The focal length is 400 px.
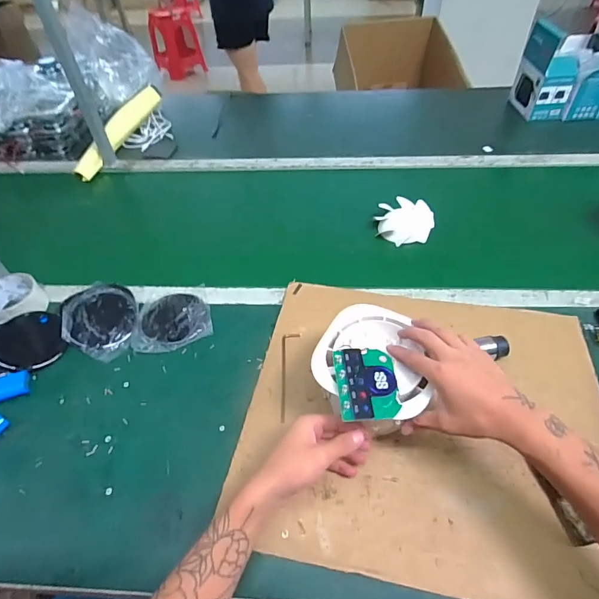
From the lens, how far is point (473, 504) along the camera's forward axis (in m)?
0.445

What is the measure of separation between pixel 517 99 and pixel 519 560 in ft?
3.606

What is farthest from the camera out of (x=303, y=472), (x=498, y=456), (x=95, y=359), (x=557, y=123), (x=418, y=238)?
(x=557, y=123)

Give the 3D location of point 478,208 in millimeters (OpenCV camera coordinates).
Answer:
(543, -277, 1198)

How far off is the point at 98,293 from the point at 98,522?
0.352 m

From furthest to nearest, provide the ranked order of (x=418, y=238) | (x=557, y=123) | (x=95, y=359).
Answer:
(x=557, y=123) → (x=418, y=238) → (x=95, y=359)

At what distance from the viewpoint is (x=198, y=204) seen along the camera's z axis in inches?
41.65

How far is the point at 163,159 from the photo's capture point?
102.1cm

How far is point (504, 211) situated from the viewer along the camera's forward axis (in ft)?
3.738

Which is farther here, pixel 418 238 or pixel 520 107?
pixel 520 107

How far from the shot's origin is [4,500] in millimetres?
480

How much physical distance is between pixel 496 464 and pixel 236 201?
2.657 ft

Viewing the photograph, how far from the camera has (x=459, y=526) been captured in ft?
1.409

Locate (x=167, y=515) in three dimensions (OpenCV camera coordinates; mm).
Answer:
(-150, 246, 456)

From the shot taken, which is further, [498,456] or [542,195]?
[542,195]

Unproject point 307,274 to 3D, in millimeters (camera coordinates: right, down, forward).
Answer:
(21, -69, 1060)

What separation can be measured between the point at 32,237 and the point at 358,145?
3.573 ft

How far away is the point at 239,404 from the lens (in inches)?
21.32

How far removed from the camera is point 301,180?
98.0cm

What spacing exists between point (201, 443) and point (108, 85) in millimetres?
1093

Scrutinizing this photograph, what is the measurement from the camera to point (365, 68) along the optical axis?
172.3 centimetres

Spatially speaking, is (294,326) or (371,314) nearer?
(371,314)

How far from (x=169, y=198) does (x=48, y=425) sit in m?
0.708
